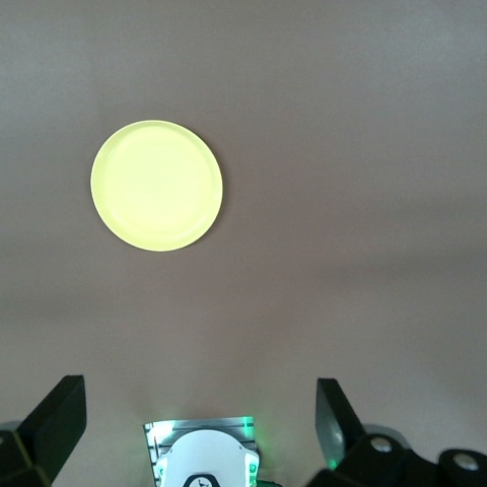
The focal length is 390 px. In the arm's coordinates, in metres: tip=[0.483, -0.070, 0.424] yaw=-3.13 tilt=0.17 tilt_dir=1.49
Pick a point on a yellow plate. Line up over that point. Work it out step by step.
Yellow plate: at (157, 190)
Where the gripper would land: (225, 202)
Gap right in the image ~ -0.097 m
Gap up in the image ~ 0.019 m
Image right, in the arm's axes = (cos(yaw), sin(yaw)) = (cos(-3.13), sin(-3.13)) = (-1.000, -0.012)
Image up, in the arm's axes = (-sin(yaw), cos(yaw)) = (0.012, -1.000)
Move = gap right * image right + gap up * image up = -0.097 * (-1.000, -0.012) + 0.019 * (0.012, -1.000) = (0.097, -0.018) m
New position = tip + move = (0.483, -0.070) + (0.097, -0.018) = (0.580, -0.088) m
Distance to move = sqrt(0.097**2 + (-0.018)**2) = 0.099 m
Lined up already (within 0.02 m)? 0.099 >= 0.02, so no
